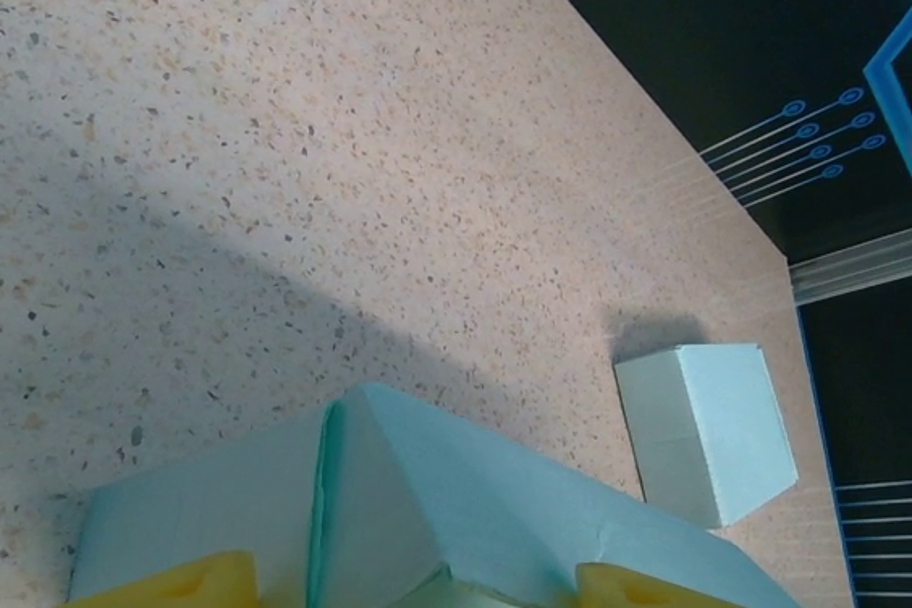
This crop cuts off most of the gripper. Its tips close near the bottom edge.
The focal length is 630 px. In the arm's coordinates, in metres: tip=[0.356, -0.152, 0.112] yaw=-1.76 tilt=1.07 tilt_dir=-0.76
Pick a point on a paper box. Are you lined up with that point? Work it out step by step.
Paper box: at (699, 403)
Spot straight below the gripper: (411, 594)
Error right in the image ≈ 0.284 m
Error up in the image ≈ 0.102 m
Image right, in the arm's axes = (cos(yaw), sin(yaw)) = (cos(-1.76), sin(-1.76)) = (-0.188, -0.982)
Image up, in the arm's axes = (-sin(yaw), cos(yaw)) = (0.982, -0.188)
Move = error right * image right + error up * image up = 0.284 * (-0.188, -0.982) + 0.102 * (0.982, -0.188) = (0.047, -0.298) m
Goal = tip + move = (0.356, -0.152) + (0.047, -0.298) = (0.403, -0.450) m
Length of the move = sqrt(0.047^2 + (-0.298)^2) = 0.302 m
Lined up (within 0.02 m)? 0.302 >= 0.02, so no
